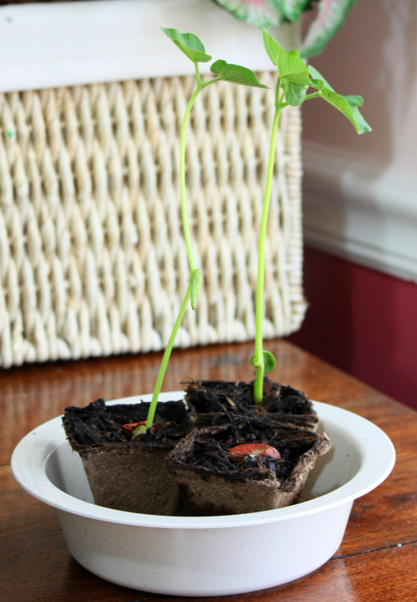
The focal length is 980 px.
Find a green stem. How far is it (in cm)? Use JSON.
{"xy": [189, 253], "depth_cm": 51.5}
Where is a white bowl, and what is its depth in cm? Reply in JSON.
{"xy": [207, 538], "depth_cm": 47.6}
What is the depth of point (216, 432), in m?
0.52
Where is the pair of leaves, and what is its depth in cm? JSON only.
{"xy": [309, 79], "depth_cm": 49.4}
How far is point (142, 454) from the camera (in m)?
0.52
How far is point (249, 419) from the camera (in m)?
0.53
